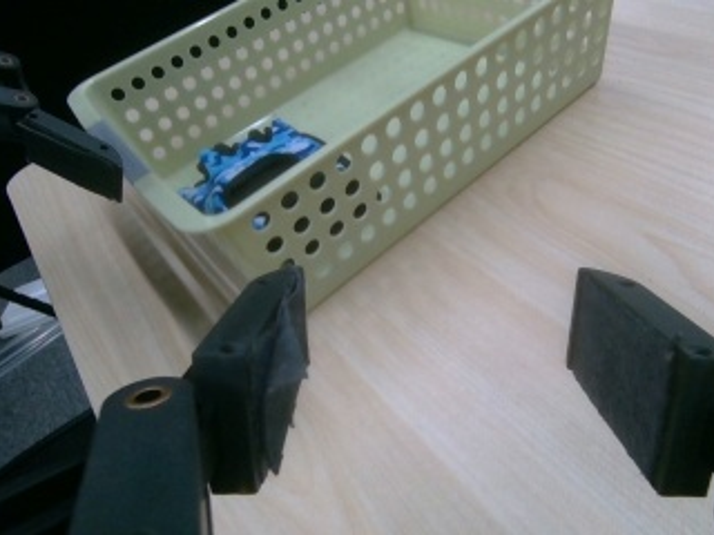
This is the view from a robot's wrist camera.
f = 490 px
**Question:** Between pixel (x=516, y=90) and pixel (x=422, y=375), how far is it, in meters?
**Answer:** 0.17

**Question:** Pixel (x=516, y=90) — depth, in meters?
**Answer:** 0.27

**Question:** Could you estimate how far pixel (x=213, y=52) is from the camera, in meters?
**Answer:** 0.35

**Question:** need distance pixel (x=317, y=206) to pixel (x=94, y=380)
Use meters.
**Answer:** 0.16

